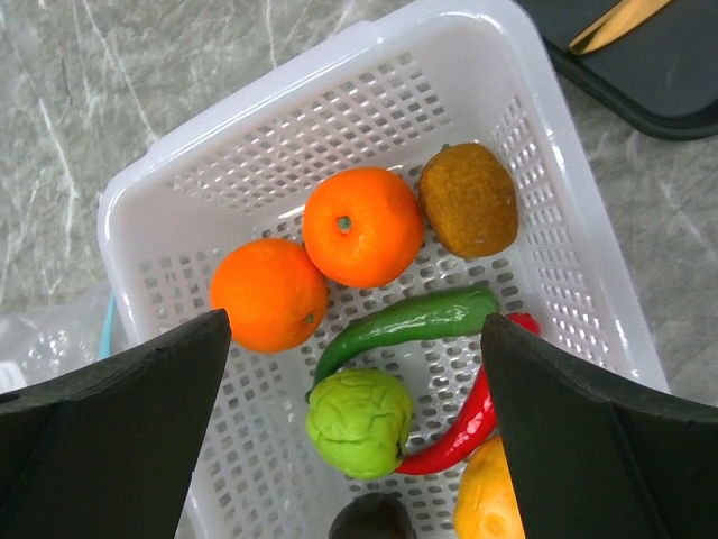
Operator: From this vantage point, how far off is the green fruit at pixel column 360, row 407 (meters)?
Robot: About 0.264 m.
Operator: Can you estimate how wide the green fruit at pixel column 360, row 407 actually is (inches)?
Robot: About 2.6 in.
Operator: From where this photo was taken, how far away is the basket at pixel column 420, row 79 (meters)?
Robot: About 0.223 m.
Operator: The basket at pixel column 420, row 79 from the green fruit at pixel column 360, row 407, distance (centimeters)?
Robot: About 18.6 cm.
